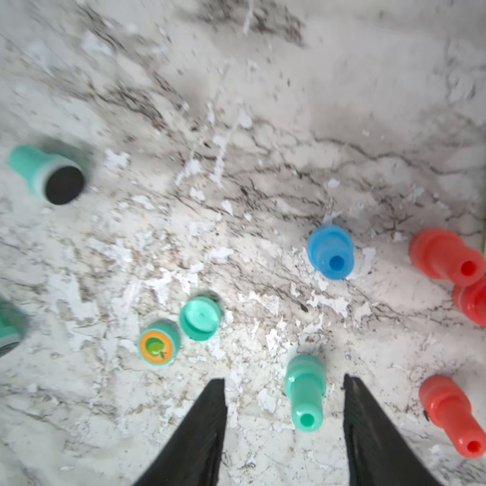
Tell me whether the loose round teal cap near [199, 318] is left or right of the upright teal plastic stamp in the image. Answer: left
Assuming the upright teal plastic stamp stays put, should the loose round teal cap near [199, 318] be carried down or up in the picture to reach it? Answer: down
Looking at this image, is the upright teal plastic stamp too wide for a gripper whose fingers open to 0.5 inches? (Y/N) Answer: Y
